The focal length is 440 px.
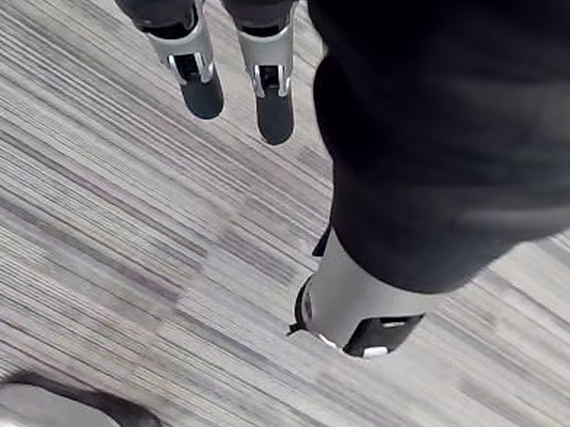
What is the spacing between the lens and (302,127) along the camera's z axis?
65.9 centimetres

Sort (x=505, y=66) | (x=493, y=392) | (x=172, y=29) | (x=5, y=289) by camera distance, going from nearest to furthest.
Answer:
(x=505, y=66), (x=172, y=29), (x=5, y=289), (x=493, y=392)

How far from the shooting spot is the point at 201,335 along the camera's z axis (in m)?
0.579

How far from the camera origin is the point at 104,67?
0.602 meters

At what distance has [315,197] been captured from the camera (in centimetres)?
64.5

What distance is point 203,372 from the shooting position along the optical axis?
57.4cm

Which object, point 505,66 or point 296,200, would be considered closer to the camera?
point 505,66

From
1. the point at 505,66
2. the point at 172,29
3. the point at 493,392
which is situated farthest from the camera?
the point at 493,392

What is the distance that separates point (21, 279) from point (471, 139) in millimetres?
584

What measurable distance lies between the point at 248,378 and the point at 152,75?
42.6cm

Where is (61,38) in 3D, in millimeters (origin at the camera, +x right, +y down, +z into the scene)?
(-288, -228, 596)

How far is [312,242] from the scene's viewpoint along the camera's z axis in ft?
2.073

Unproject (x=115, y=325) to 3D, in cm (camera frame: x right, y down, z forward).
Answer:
(-20.1, 13.5, 55.8)

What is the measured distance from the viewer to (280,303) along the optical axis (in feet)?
1.990

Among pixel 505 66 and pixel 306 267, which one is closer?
pixel 505 66

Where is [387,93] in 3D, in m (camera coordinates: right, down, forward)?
(0.016, -0.019, 0.068)

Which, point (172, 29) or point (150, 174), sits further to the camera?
point (150, 174)

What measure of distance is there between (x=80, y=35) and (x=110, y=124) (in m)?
0.128

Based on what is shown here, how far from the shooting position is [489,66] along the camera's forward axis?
5.8cm

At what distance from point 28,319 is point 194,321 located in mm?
182

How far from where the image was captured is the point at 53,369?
0.534m

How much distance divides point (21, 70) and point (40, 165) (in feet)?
0.412

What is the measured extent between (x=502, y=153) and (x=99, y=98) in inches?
24.02
